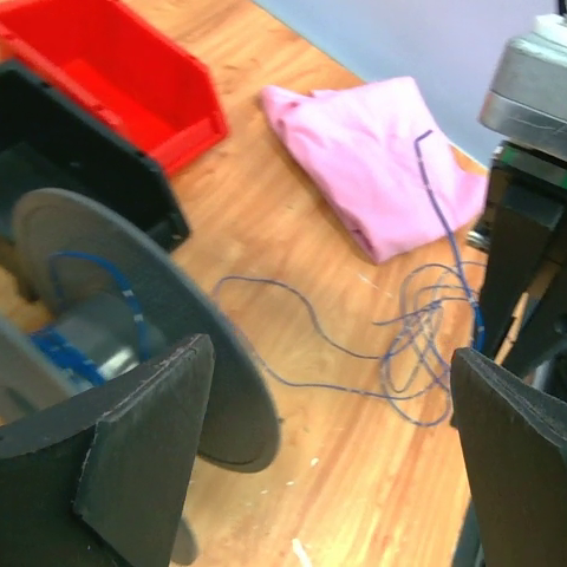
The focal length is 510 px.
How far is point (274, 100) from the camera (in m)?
0.57
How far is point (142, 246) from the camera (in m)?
0.22
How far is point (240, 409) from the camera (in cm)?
25.1
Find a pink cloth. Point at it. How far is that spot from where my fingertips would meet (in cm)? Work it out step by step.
Where the fingertips would meet: pixel (330, 352), depth ≈ 14.9 cm
Pink cloth: pixel (346, 130), depth ≈ 57.8 cm
Forward = object depth - fingertip depth = 57.8 - 14.9 = 42.9 cm
Right of the fingertips ≈ 1.6 cm
Down from the fingertips ≈ -19.8 cm
Distance = √(forward² + right² + down²) = √(42.9² + 1.6² + (-19.8)²) = 47.3 cm
